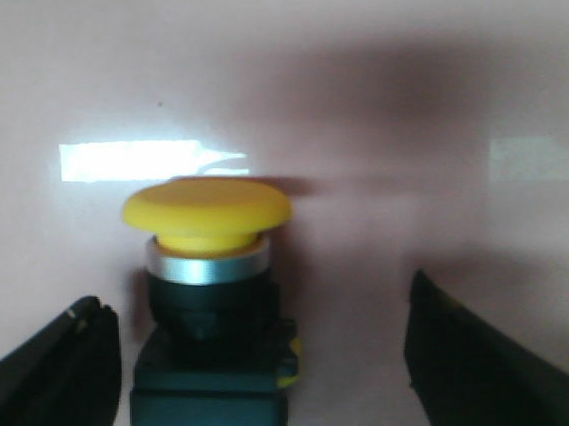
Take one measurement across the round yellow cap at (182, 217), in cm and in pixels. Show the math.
Real size ≈ 3.8 cm
Edge pixels: (123, 217), (289, 217)
Size in the image = 289 - 123 = 166 px
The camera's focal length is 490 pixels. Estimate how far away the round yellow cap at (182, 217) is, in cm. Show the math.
Distance = focal length * real size / size in the image = 490 * 3.8 / 166 = 11.2 cm
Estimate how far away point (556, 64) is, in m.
0.130
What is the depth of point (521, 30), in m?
0.129
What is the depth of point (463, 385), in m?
0.089
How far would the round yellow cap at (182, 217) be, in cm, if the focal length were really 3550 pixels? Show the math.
Distance = focal length * real size / size in the image = 3550 * 3.8 / 166 = 81.3 cm
